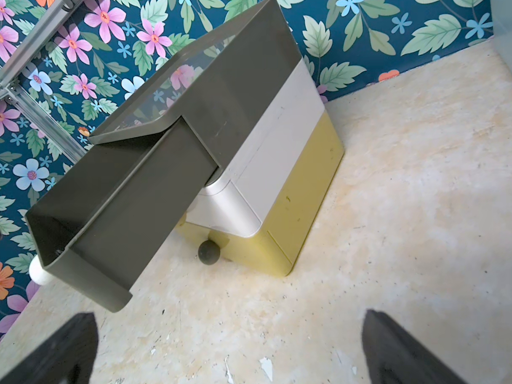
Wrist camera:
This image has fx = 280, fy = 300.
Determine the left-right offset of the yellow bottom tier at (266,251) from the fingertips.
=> right 4.4 cm
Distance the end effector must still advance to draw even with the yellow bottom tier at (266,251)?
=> 16.4 cm
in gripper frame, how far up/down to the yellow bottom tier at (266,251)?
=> down 11.6 cm
